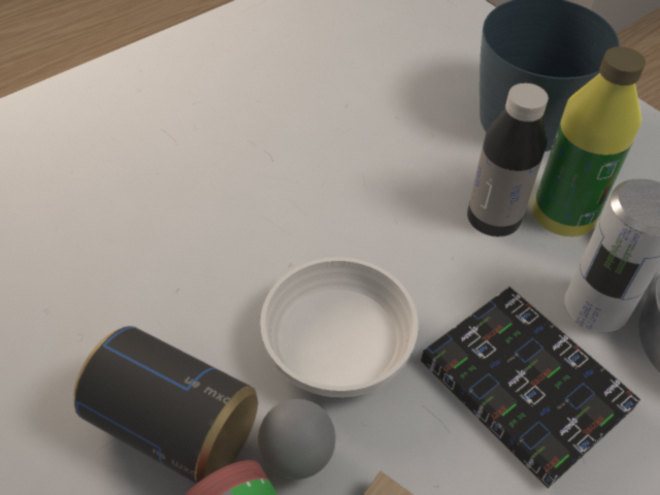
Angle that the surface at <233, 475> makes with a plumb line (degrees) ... 72
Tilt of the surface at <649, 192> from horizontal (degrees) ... 0
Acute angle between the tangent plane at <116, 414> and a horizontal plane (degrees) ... 55
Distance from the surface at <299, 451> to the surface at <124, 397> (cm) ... 12.2
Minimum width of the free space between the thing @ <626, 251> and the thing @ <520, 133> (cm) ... 7.3
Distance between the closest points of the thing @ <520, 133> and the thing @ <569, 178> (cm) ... 1.2
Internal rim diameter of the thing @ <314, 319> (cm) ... 11.5
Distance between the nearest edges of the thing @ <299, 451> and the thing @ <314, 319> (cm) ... 1.2
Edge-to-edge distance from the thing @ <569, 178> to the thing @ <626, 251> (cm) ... 5.1
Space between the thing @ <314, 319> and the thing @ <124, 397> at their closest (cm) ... 2.8
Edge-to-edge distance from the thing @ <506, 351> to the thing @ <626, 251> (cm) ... 2.5
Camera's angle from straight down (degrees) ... 38
